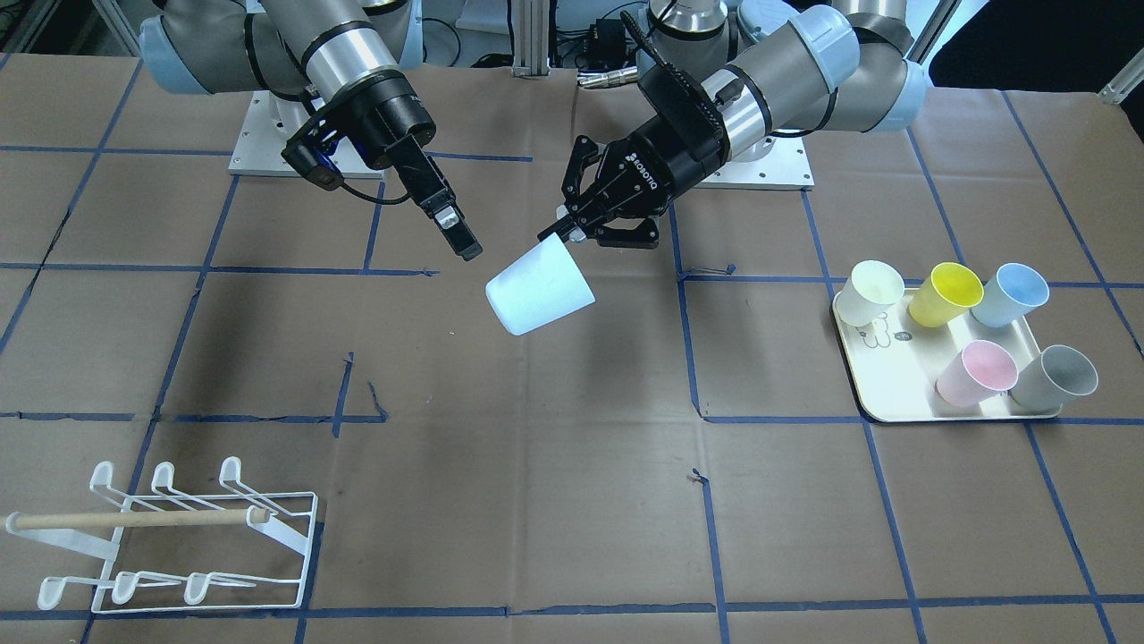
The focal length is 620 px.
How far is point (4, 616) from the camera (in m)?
0.700
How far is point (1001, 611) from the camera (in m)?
0.761
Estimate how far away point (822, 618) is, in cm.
74.5
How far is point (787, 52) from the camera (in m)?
0.548
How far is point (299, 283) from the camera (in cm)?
94.3
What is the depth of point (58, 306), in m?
0.904
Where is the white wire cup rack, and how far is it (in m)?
(239, 547), 0.750 m
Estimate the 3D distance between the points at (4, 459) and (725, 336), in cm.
97.6
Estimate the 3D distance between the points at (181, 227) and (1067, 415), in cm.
136.0
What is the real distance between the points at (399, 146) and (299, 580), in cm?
52.9
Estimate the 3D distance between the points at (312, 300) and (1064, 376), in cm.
109.0
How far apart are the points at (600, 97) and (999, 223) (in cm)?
73.1
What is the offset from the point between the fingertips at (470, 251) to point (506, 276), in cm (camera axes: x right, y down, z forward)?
3.7, 2.6, -2.4
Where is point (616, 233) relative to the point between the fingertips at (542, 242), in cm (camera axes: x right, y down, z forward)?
6.9, -0.6, -2.0
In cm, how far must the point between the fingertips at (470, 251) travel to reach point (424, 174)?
9.9
